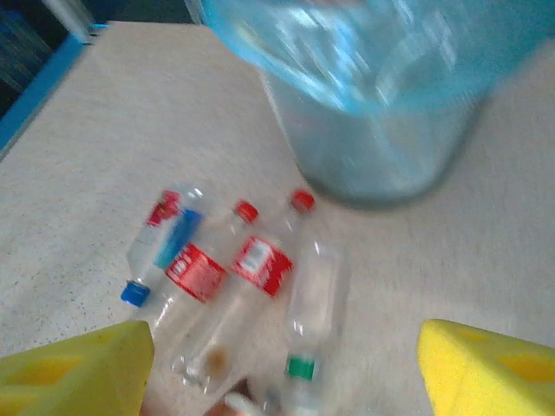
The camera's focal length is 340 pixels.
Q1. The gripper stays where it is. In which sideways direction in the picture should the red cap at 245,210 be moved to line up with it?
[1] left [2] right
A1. 2

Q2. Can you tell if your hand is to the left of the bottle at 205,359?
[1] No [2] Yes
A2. 1

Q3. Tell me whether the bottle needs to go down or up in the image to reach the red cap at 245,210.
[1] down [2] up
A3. 2

